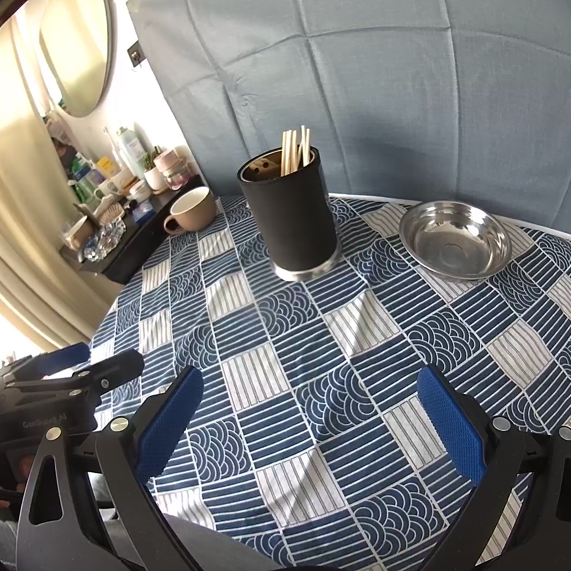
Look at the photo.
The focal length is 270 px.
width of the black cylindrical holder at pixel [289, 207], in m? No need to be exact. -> 0.10m
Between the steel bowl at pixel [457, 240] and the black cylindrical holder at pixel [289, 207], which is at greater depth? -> The steel bowl
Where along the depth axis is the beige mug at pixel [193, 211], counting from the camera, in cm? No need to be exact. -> 51cm
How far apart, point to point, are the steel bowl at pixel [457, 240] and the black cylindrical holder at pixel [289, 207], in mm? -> 259mm
